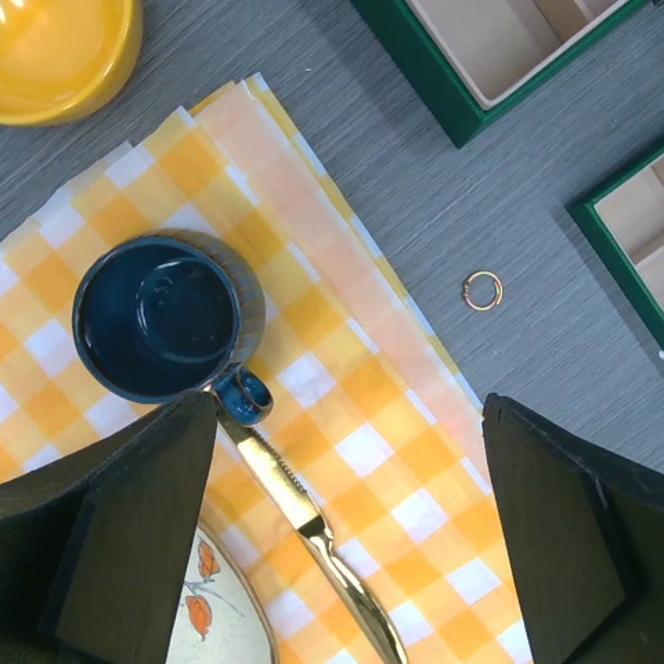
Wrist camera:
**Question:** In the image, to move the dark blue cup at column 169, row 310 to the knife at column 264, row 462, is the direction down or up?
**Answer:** down

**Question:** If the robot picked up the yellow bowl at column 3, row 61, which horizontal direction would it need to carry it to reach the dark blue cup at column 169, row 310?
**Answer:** right

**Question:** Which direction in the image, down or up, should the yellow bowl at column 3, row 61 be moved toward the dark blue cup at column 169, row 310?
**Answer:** down

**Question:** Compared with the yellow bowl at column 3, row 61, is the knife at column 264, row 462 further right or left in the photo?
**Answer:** right

